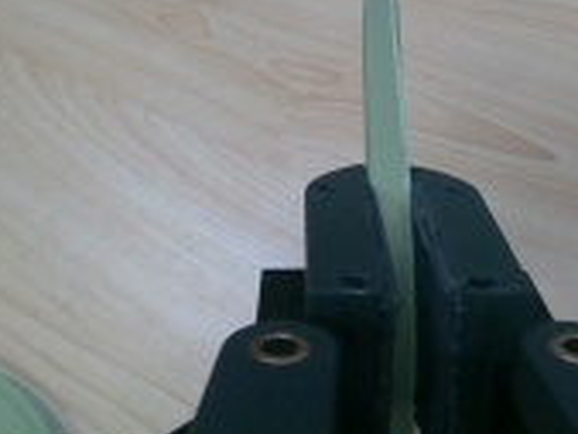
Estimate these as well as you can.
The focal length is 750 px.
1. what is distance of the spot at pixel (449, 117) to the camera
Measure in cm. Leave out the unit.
30.1
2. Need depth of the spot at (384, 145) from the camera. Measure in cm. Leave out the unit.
10.8
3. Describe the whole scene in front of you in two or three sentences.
My dark gripper jaws are closed around a thin, pale green item seen edge-on. Beneath it is a light surface with a wood-grain pattern. Part of a green item with a curved edge shows in the bottom left corner.
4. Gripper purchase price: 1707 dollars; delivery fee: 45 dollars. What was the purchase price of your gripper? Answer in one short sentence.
The gripper's purchase price was 1707 dollars.
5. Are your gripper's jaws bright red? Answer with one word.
No
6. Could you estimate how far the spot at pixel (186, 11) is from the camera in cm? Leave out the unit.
36.6
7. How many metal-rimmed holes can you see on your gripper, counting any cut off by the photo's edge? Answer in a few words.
Two holes.
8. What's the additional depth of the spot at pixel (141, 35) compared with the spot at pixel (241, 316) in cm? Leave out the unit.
8.1
